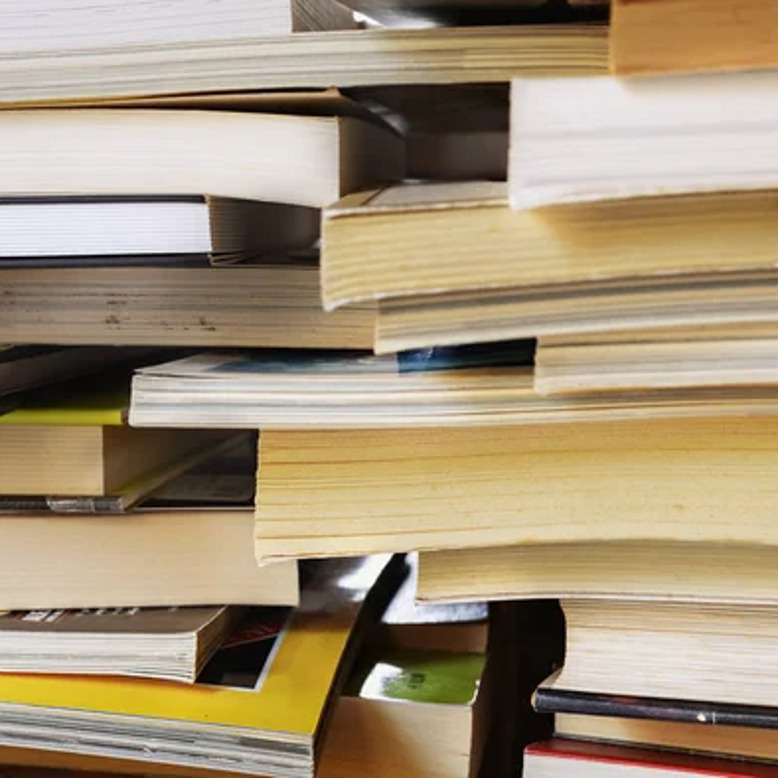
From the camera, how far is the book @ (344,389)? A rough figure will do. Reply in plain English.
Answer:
I'd say 48 centimeters.
